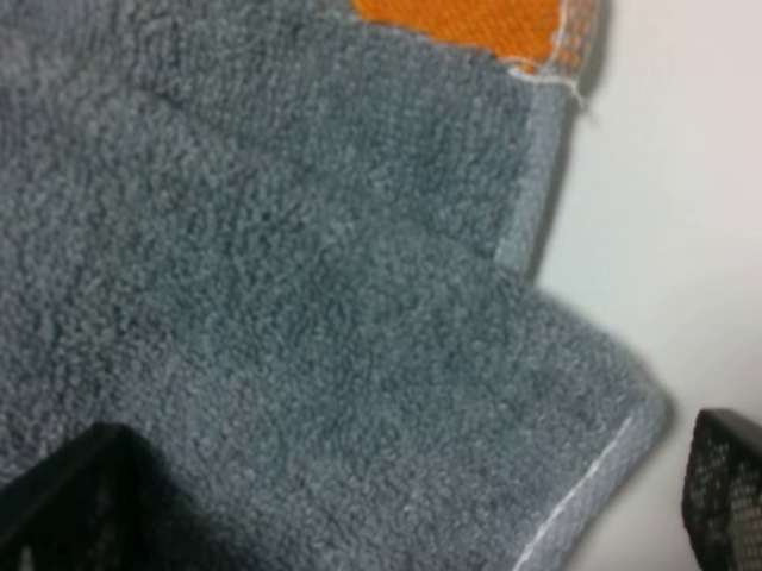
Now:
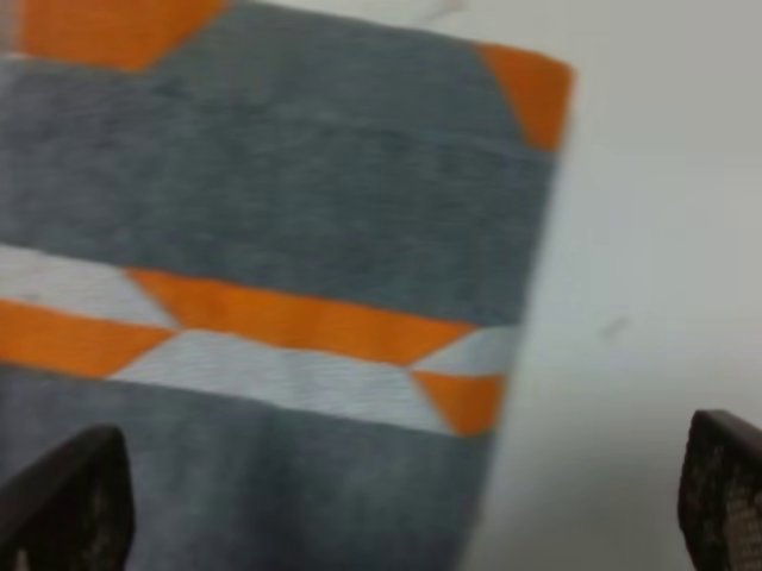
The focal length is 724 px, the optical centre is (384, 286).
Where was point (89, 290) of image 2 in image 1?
out of view
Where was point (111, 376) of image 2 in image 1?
out of view
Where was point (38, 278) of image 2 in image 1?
out of view
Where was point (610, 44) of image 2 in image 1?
out of view
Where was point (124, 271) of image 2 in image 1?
out of view
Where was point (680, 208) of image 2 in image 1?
out of view
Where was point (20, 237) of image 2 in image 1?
out of view
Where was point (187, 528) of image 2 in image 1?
out of view
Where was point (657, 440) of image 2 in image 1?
out of view
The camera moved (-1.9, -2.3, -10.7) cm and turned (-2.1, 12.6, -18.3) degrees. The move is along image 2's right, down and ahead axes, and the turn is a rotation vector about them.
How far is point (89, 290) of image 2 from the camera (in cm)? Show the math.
Match in image 1: out of view, so can't triangulate
Depth by eye ≈ 19.3 cm
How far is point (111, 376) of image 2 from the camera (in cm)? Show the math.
Match in image 1: out of view, so can't triangulate
Depth by eye ≈ 19.8 cm
